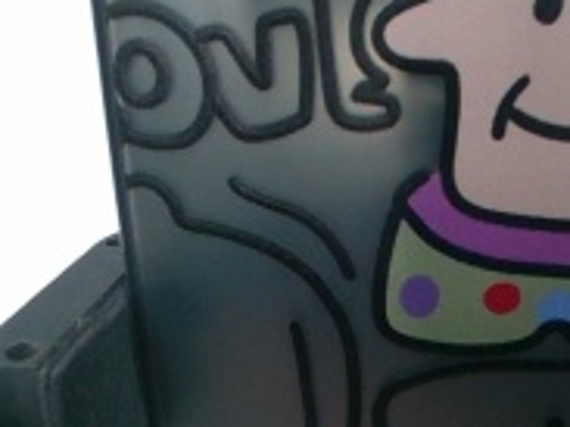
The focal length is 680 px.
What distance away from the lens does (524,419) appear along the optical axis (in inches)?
2.53

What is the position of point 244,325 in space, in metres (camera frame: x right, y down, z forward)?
(-0.004, 0.011, 0.068)

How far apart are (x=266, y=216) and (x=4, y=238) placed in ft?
0.392

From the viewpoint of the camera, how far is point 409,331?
0.064m

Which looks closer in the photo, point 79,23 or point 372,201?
point 372,201

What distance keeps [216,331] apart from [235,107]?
0.023m

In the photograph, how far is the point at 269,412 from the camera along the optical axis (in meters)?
0.072

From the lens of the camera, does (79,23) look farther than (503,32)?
Yes

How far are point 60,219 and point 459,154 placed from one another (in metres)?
0.127

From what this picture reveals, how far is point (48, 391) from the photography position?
0.066 meters

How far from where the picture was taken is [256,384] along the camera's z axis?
0.071 meters

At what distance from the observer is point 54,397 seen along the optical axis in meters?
0.066

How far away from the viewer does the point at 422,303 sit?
0.204 feet

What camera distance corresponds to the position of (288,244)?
6.4 cm

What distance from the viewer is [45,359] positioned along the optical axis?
0.219 feet

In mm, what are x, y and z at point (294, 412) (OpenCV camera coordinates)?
(1, 21, 71)

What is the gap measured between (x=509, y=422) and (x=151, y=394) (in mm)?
38

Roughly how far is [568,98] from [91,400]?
2.12 inches

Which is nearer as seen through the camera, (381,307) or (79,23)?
(381,307)

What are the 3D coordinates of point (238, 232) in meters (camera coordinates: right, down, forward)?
(-0.004, 0.002, 0.065)
